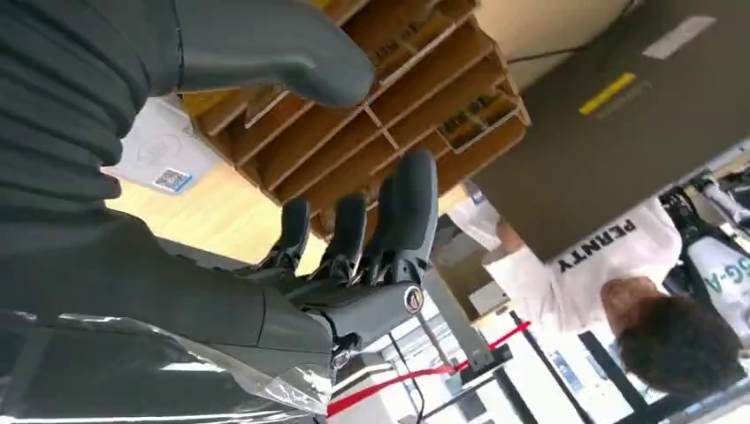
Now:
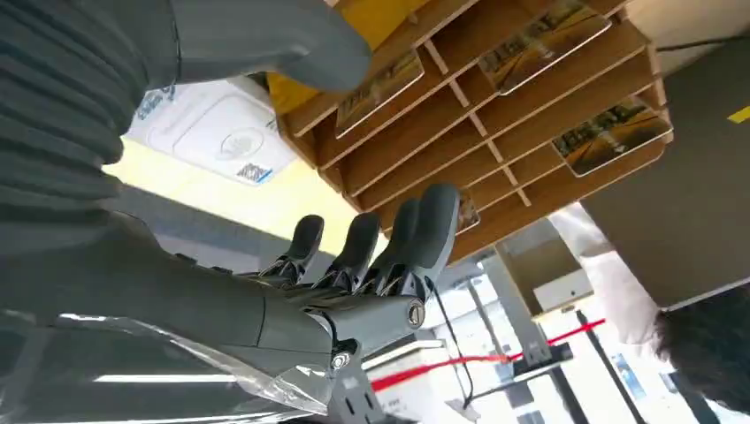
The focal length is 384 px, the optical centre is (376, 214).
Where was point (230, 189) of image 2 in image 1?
[149, 199]
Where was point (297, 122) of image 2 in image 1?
[210, 121]
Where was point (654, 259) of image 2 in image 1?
[537, 226]
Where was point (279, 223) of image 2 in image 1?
[204, 237]
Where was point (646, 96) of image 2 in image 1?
[503, 88]
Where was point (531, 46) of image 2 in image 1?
[403, 46]
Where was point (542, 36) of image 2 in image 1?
[411, 39]
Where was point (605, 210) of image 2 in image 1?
[498, 193]
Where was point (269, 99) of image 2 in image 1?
[182, 104]
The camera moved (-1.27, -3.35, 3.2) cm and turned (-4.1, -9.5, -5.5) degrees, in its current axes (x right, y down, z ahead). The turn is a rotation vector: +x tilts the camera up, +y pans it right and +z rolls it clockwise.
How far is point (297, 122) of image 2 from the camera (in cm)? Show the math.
Same point in image 1: (210, 121)
Lens distortion: small
Without the rotation = (210, 121) rotated by (4.1, 9.5, 5.5) degrees = (289, 85)
Parallax in y = 85 - 122 = -37 px
Pixels from centre = 85 - 214 = -129 px
Depth = (focal length * move down - pixels from centre * move ahead) / parallax = (384 * (-3.35) - (-129) * 3.2) / (-37) = (-1286.4 - (-412.8)) / (-37) = -873.6 / (-37) = 23.6 cm
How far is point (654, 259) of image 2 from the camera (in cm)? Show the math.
Same point in image 1: (537, 226)
Lens distortion: small
Without the rotation = (537, 226) rotated by (4.1, 9.5, 5.5) degrees = (617, 218)
Parallax in y = 218 - 259 = -41 px
Pixels from centre = 218 - 214 = 4 px
Depth = (focal length * move down - pixels from centre * move ahead) / parallax = (384 * (-3.35) - 4 * 3.2) / (-41) = (-1286.4 - 12.8) / (-41) = -1299.2 / (-41) = 31.7 cm
